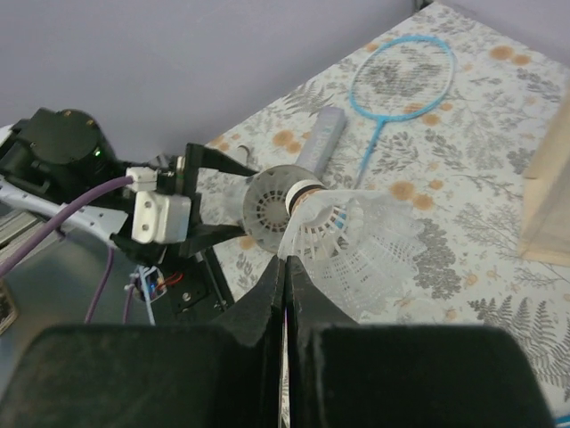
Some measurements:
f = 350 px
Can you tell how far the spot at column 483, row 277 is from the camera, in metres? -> Approximately 0.478 metres.
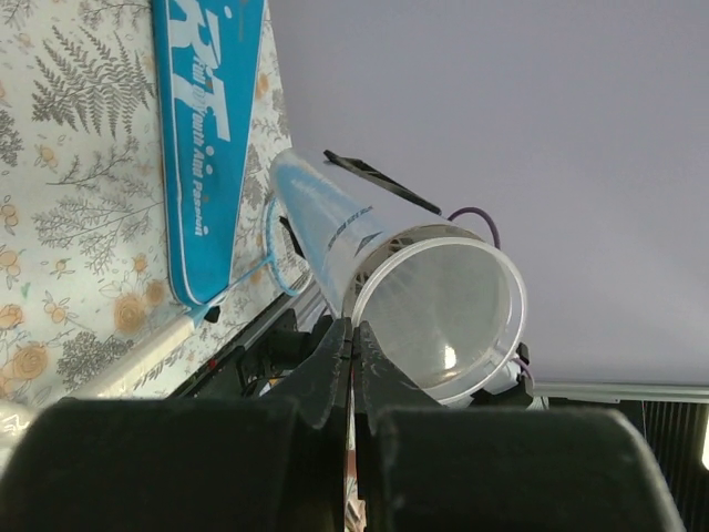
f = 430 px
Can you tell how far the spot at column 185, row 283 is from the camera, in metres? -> Approximately 0.489 metres.
